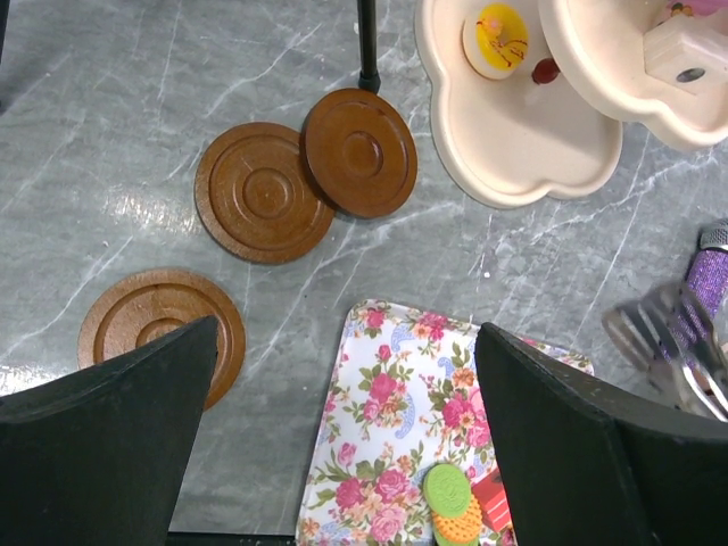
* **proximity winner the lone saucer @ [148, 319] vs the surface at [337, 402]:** the lone saucer @ [148, 319]
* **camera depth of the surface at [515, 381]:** 110 mm
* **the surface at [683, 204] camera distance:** 576 mm
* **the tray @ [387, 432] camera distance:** 390 mm
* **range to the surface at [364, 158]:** 377 mm
